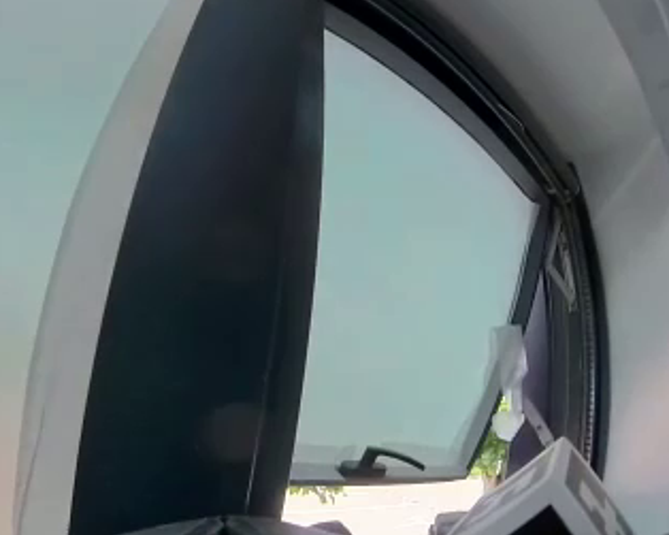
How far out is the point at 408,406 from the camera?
66.1cm

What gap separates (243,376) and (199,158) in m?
0.105

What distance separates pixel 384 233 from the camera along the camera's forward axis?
0.613 metres

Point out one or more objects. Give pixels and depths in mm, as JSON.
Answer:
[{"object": "post", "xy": [201, 314], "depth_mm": 125}]

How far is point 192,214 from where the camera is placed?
137 millimetres

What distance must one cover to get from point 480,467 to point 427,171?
29.84 inches

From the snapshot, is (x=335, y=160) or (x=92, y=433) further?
(x=335, y=160)

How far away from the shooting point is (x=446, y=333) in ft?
2.364

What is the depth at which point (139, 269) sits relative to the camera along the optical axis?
0.118m

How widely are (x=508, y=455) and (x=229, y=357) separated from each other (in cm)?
98.7

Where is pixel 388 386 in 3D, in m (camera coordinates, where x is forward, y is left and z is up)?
(0.627, -0.116, -0.229)

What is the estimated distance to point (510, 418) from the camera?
0.745 meters

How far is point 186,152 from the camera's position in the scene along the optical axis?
146 mm

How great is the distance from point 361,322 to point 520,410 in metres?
0.515

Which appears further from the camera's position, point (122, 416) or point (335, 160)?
point (335, 160)

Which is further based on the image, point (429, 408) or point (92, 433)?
point (429, 408)

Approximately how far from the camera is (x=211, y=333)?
124 millimetres

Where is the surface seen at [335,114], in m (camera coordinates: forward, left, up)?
(0.560, -0.011, 0.257)
